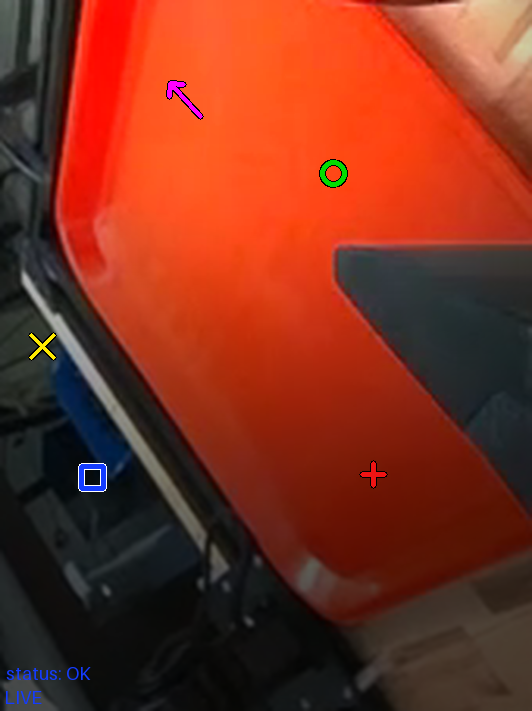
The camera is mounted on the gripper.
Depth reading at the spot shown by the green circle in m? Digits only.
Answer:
0.472
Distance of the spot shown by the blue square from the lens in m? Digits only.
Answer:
3.682
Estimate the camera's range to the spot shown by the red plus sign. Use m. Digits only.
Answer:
0.589
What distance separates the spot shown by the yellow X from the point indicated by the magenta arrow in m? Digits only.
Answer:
3.070
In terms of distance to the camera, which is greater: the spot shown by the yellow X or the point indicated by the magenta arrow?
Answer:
spot shown by the yellow X
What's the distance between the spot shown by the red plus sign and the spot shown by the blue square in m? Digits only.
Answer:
3.188
